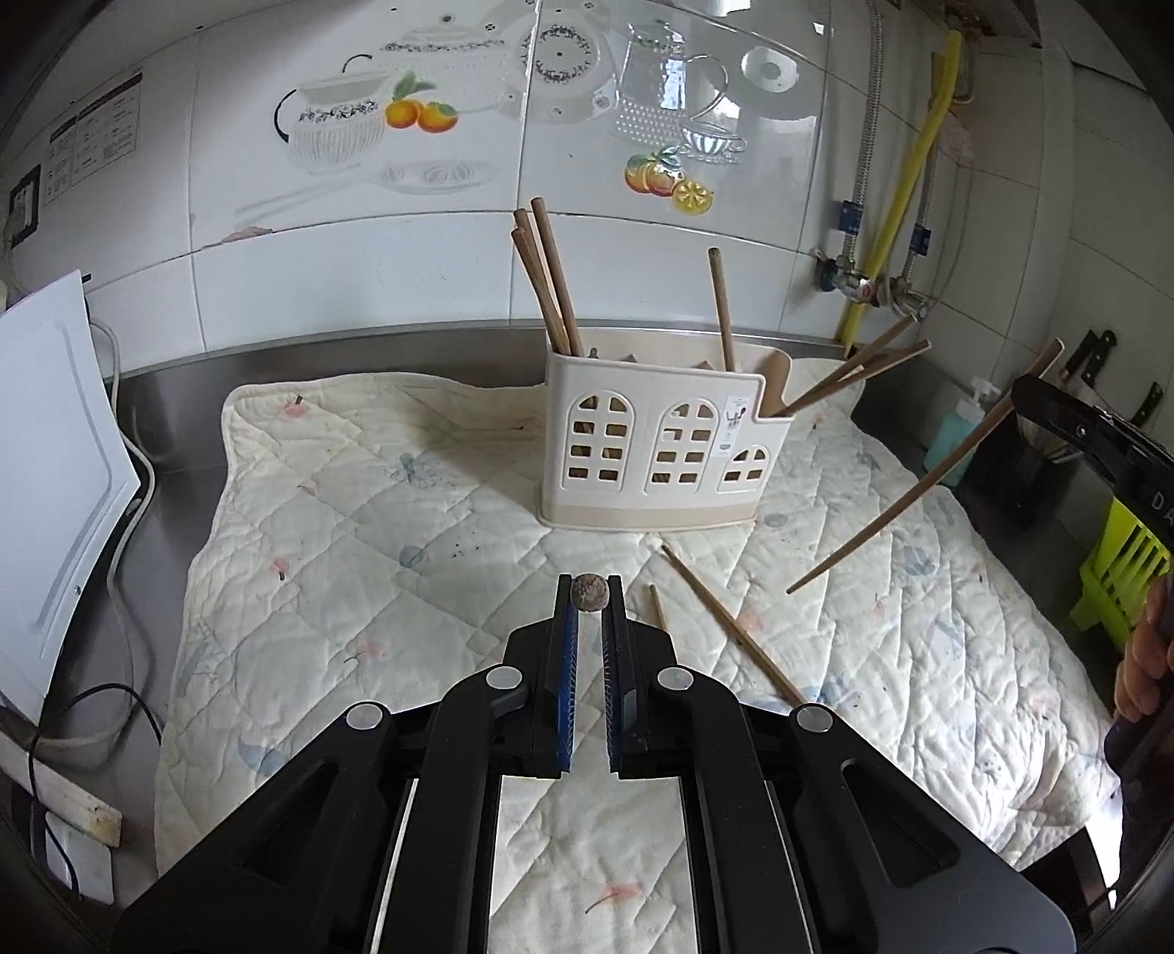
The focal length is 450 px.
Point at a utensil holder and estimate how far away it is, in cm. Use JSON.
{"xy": [654, 442], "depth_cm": 31.4}
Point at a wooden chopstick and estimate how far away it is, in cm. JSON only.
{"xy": [711, 601], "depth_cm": 30.1}
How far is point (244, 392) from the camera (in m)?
0.331
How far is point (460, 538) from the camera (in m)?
0.329
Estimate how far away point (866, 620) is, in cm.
29.6
